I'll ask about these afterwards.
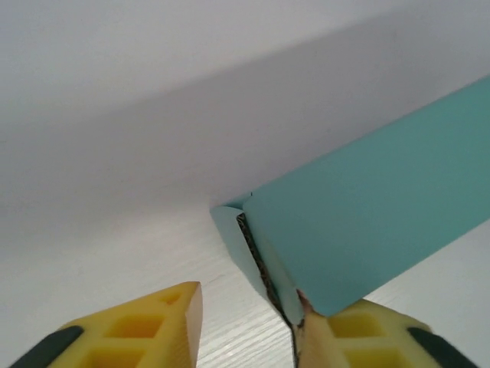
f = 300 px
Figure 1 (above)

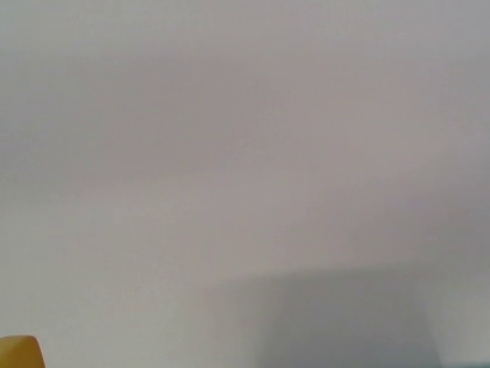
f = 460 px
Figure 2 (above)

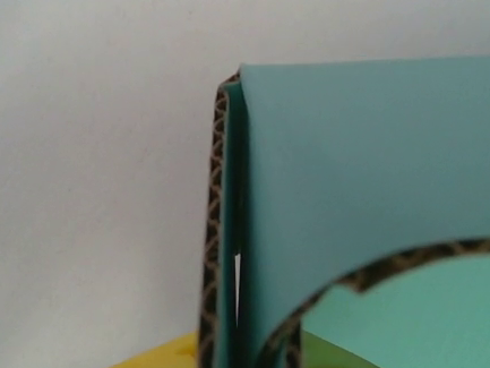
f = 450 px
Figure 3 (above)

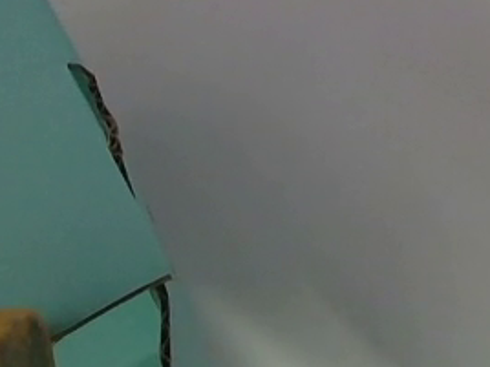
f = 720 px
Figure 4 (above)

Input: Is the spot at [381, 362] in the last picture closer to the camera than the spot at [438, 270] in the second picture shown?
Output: Yes
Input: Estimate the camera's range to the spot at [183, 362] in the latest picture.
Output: ~26.9cm
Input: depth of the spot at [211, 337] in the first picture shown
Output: ~18.4cm
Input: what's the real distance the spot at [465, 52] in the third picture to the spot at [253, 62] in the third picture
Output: ~7.2cm
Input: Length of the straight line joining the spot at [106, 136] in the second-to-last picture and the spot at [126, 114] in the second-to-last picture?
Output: ~1.0cm
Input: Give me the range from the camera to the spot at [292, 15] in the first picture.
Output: ~20.4cm
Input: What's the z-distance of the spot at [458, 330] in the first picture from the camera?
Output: ~21.5cm
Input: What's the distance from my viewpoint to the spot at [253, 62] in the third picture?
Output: ~14.6cm
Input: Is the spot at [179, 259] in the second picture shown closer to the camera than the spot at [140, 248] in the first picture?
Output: No
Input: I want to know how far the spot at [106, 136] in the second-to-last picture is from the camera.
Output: ~14.6cm
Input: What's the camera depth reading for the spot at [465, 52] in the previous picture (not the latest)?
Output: ~15.0cm
